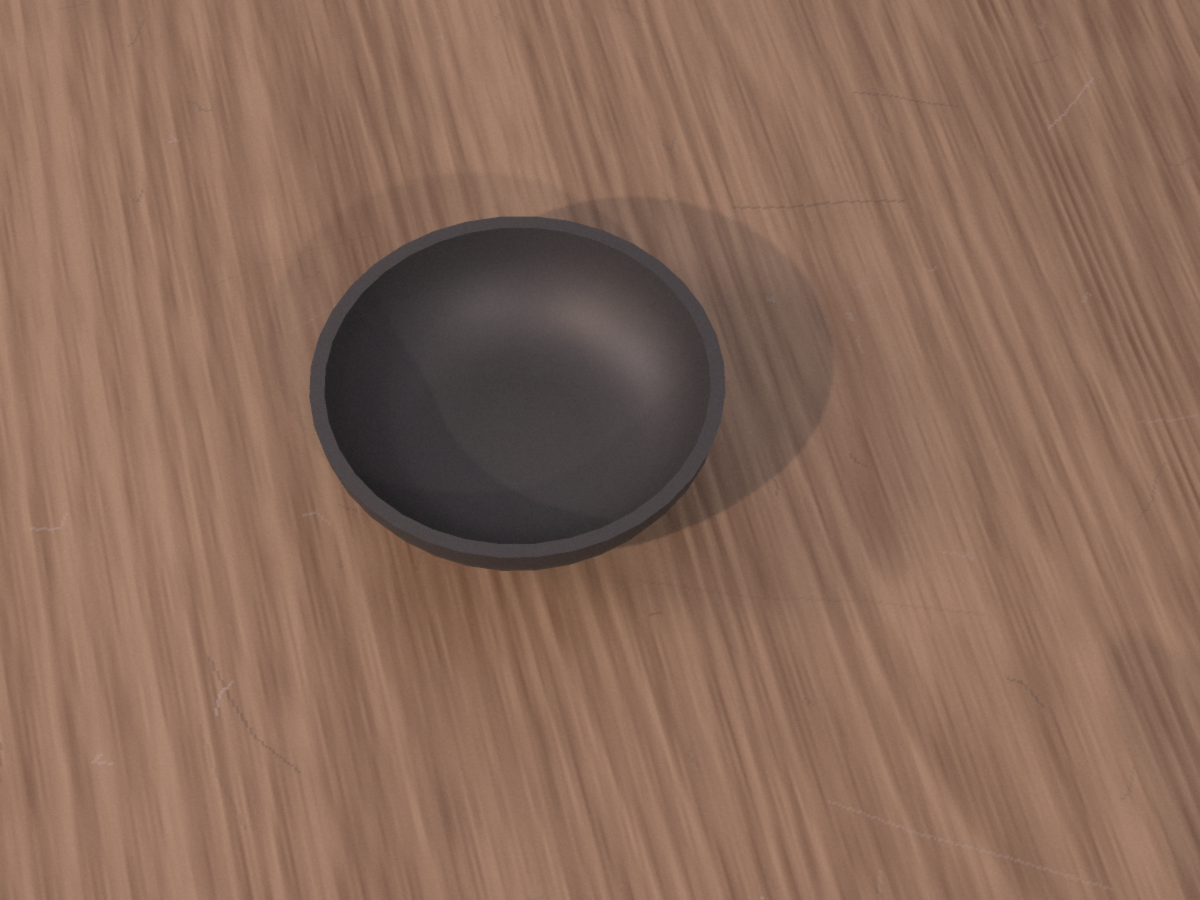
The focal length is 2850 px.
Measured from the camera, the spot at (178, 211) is 62.1 cm away.
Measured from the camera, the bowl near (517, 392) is 59.0 cm away.
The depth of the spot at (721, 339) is 60.2 cm.
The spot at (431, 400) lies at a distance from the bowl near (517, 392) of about 1.8 cm.
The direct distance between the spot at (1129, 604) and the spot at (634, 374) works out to 11.1 cm.
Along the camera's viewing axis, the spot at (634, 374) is 58.9 cm out.
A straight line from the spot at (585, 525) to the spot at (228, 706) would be 7.9 cm long.
